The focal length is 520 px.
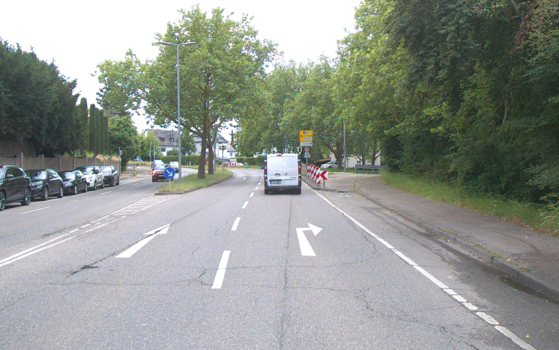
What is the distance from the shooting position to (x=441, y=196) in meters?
19.0

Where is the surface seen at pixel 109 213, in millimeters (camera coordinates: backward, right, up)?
(-17326, -5649, -1202)

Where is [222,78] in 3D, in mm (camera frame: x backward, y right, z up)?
(-39687, -4373, 7027)

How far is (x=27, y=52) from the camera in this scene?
116ft

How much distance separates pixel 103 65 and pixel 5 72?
9376 mm

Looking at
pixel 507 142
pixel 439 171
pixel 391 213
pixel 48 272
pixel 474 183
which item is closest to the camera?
pixel 48 272

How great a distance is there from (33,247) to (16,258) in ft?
3.72

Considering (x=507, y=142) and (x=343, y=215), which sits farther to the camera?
(x=507, y=142)

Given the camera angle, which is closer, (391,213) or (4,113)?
(391,213)

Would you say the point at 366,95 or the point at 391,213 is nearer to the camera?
the point at 391,213

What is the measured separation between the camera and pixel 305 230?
39.2ft

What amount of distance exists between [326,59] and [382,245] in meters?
71.9

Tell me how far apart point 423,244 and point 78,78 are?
33881mm

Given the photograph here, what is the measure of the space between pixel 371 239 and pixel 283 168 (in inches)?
560

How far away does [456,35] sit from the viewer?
40.3 ft

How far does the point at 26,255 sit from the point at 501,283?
25.3 ft

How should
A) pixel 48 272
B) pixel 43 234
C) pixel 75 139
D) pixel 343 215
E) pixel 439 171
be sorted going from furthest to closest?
pixel 75 139 → pixel 439 171 → pixel 343 215 → pixel 43 234 → pixel 48 272

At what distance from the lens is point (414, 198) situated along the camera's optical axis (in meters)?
19.8

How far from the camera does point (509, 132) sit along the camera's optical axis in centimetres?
2104

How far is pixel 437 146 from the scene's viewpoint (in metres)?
31.5

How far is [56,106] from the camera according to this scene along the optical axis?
118 feet

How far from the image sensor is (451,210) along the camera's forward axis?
607 inches

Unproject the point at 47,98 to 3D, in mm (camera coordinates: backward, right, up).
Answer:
(-32930, -14701, 4592)
